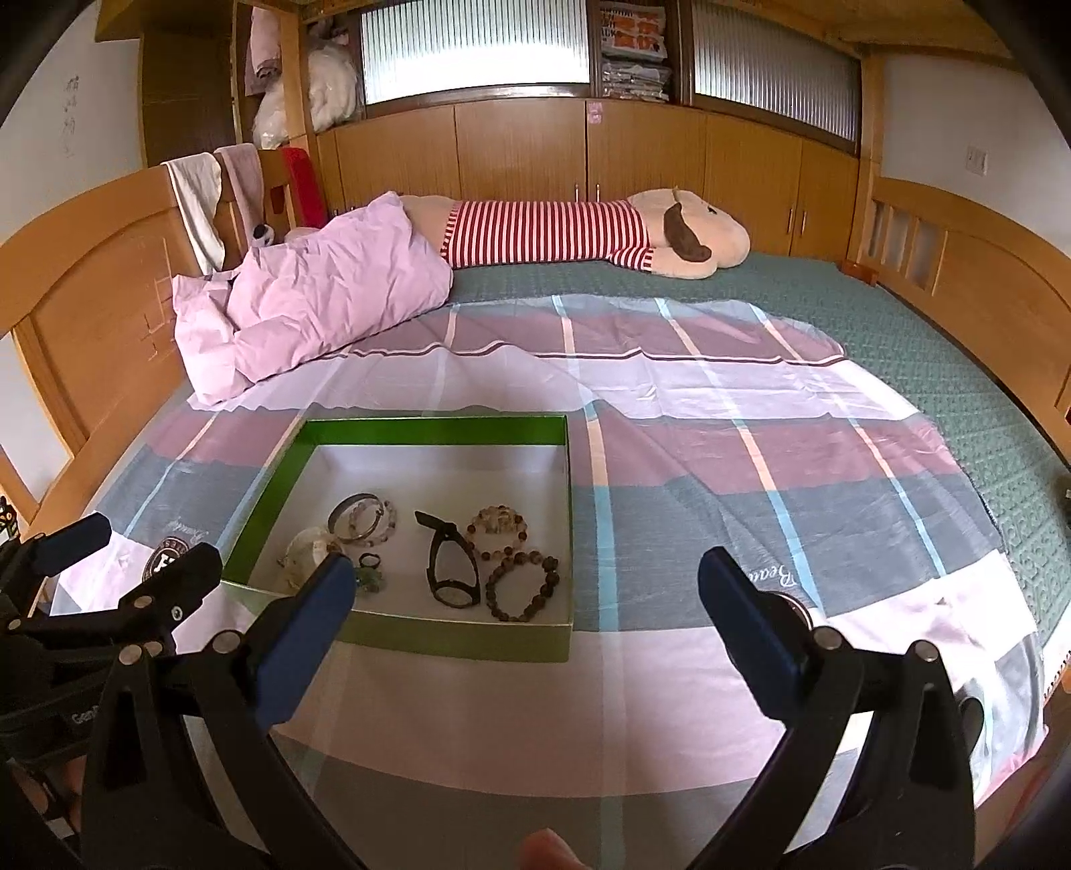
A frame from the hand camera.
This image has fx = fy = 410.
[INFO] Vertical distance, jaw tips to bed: 7.5 in.
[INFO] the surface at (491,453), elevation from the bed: 1.1 in.
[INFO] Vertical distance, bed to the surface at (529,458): 0.9 in.
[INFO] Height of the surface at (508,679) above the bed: 0.0 in.
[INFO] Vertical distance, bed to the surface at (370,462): 0.6 in.
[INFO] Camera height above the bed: 11.9 in.
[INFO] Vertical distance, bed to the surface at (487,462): 0.7 in.
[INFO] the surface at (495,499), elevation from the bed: 0.0 in.
